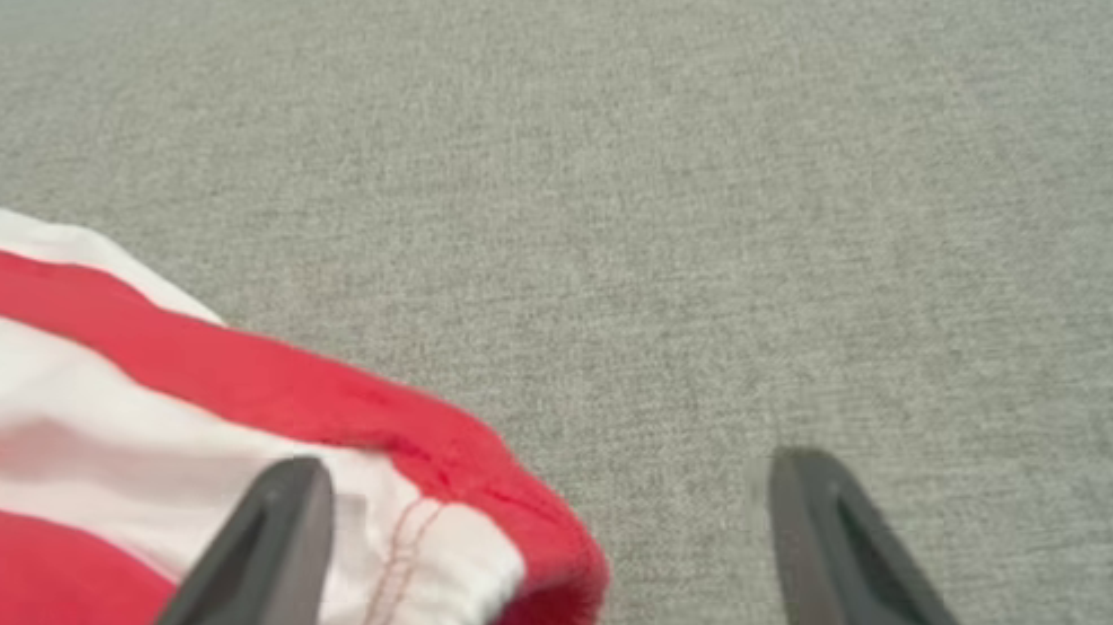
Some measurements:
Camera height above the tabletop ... 13 centimetres.
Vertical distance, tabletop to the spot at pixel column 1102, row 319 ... 0 centimetres.
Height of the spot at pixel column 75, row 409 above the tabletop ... 2 centimetres.
